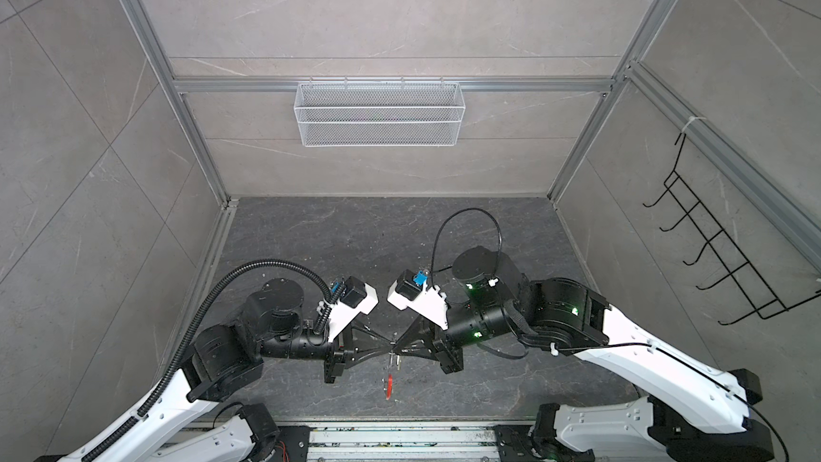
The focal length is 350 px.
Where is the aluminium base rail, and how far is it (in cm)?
(346, 458), 74.2 cm
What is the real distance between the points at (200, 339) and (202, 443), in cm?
25.5
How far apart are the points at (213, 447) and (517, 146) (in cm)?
109.1
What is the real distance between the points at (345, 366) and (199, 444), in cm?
28.8
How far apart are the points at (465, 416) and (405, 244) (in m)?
0.499
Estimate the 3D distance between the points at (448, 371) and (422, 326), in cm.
7.0
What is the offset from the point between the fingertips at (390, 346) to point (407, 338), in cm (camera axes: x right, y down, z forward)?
2.4, -2.2, -2.6
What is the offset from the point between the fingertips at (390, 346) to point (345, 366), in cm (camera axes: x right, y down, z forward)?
-6.9, 2.1, -2.3
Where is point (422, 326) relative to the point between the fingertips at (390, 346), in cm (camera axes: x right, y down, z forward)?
4.4, -4.5, -4.5
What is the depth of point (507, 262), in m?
0.424
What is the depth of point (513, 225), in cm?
115.3
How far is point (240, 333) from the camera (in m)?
0.473
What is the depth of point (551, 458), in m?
0.657
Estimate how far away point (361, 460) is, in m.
0.741
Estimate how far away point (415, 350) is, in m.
0.535
